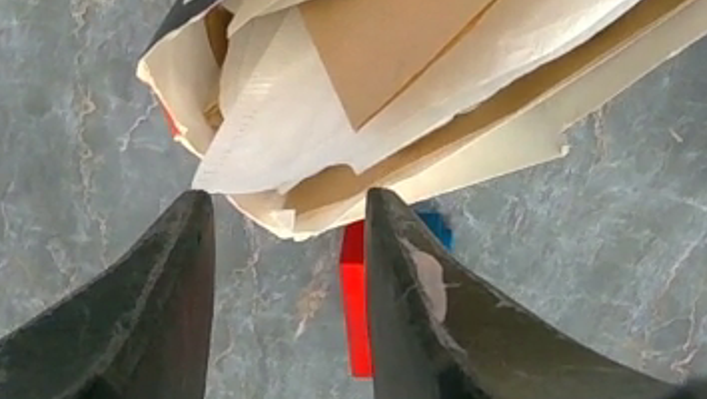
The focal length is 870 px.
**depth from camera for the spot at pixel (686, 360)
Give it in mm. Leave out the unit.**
392

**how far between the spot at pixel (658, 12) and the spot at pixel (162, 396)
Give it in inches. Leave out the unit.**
4.8

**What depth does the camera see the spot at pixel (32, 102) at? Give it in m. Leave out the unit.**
0.344

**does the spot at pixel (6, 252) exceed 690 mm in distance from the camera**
no

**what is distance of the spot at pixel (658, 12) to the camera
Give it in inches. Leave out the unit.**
6.5

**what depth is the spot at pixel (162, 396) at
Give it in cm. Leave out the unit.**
9.0

